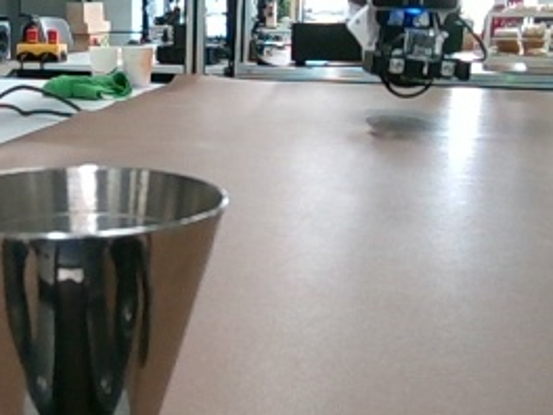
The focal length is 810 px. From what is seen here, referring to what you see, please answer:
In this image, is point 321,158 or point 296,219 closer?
point 296,219

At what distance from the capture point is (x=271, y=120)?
1165 millimetres

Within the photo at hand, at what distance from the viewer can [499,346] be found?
15.35 inches

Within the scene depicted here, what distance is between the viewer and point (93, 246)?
0.345 feet

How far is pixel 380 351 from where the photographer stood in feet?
1.235

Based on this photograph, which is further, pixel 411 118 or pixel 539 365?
pixel 411 118

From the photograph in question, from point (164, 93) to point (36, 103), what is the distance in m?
0.252

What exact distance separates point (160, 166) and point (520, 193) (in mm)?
321

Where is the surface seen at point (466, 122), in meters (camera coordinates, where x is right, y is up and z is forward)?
(0.266, 0.121, 1.231)

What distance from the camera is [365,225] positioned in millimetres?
598

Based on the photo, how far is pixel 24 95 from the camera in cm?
148.8

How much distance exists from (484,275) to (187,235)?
40.8 centimetres

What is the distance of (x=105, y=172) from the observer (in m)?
0.145

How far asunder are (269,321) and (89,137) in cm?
60.6

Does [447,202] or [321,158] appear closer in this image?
[447,202]

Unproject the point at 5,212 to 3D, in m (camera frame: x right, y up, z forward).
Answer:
(-0.048, -0.001, 0.138)

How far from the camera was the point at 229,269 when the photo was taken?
0.478m

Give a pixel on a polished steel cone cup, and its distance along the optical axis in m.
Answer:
(72, 323), 0.109 m
